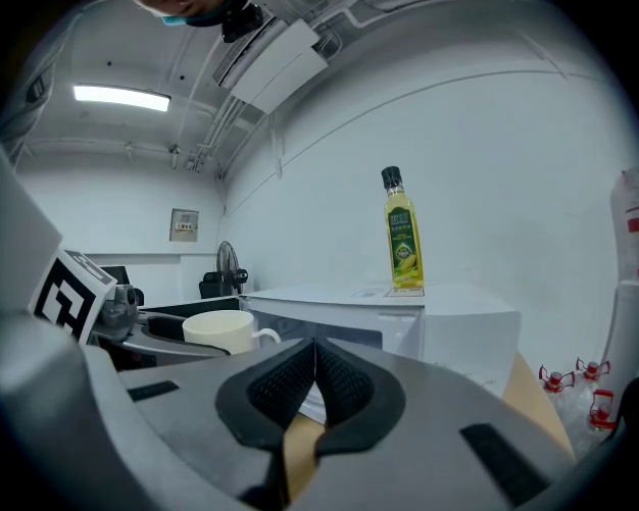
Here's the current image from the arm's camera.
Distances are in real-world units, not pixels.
The point at (374, 363) lies at a distance from the point at (193, 241) of about 293.6 centimetres.
The distance from the camera to the point at (328, 241) is 106.6 centimetres.
The estimated depth of the point at (403, 244) from the camera is 21.9 centimetres.
In the depth comparison of the point at (420, 188) and the point at (193, 241), the closer one is the point at (420, 188).
From the point at (420, 188) to the point at (403, 244) it is 70.6 centimetres.
The point at (218, 210) is at a depth of 247.1 centimetres.
